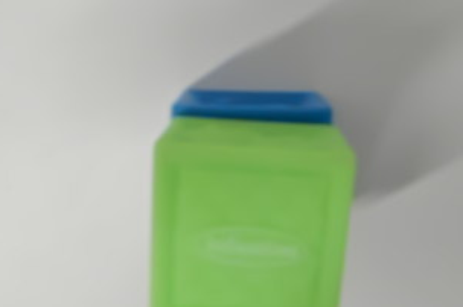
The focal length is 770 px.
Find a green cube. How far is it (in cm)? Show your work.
Pixel: (253, 196)
Edges: (154, 221), (346, 232)
Apparent size = sqrt((346 - 154)**2 + (232 - 221)**2) = 192 px
Real size ~ 5.2 cm
Distance from the camera = focal length * real size / apparent size = 770 * 5.2 / 192 = 20.9 cm
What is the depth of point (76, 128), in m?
0.307
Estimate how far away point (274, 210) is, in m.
0.208
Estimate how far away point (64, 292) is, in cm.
32.6
